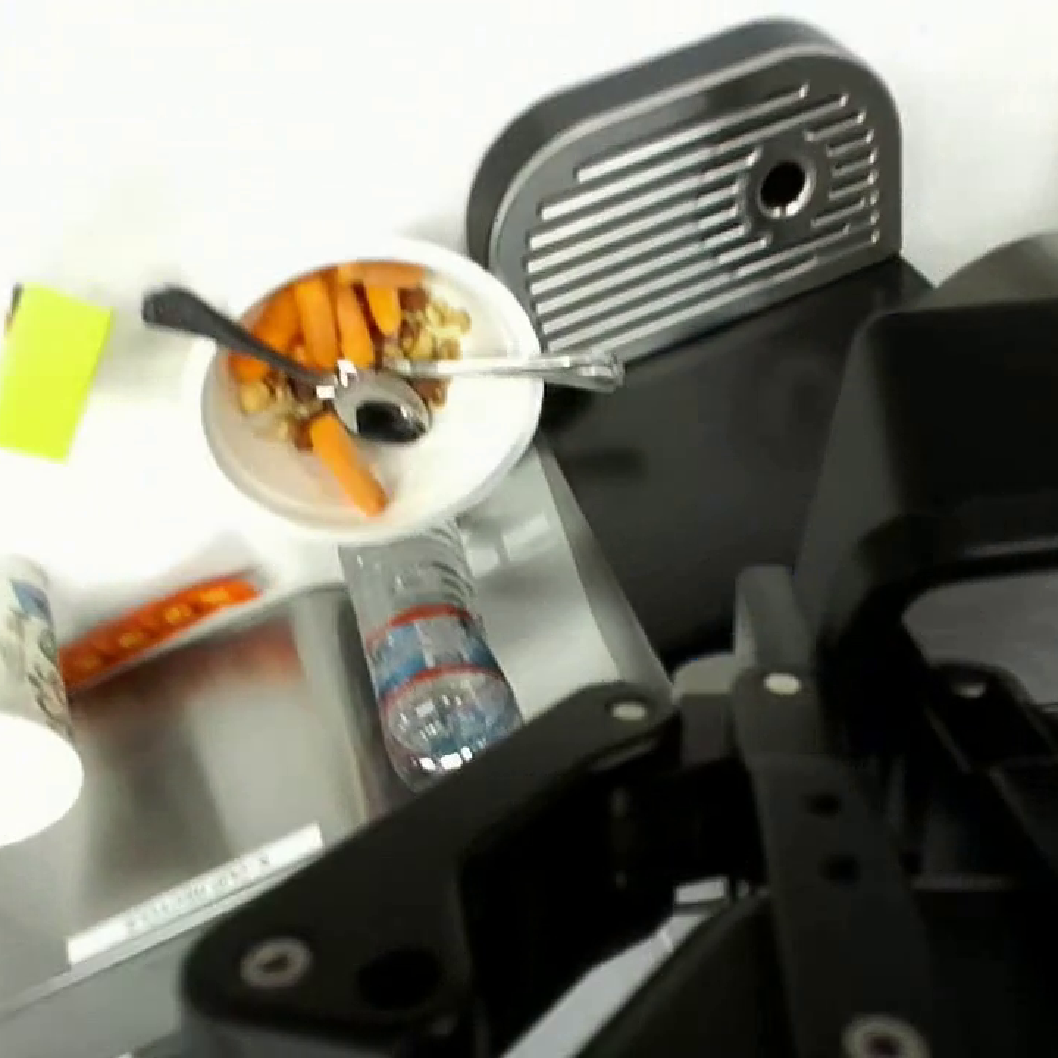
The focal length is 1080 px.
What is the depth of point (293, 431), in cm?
51.8
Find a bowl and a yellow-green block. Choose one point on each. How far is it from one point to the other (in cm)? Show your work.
Bowl: at (444, 472), depth: about 54.2 cm
Yellow-green block: at (58, 325), depth: about 39.7 cm
Offset across the image: about 12.8 cm
Depth offset = 54.2 - 39.7 = 14.5 cm
Distance = sqrt(offset across the image^2 + depth offset^2) = sqrt(12.8^2 + 14.5^2) = 19.3 cm
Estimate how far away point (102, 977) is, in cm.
47.4
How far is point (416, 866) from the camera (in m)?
0.095
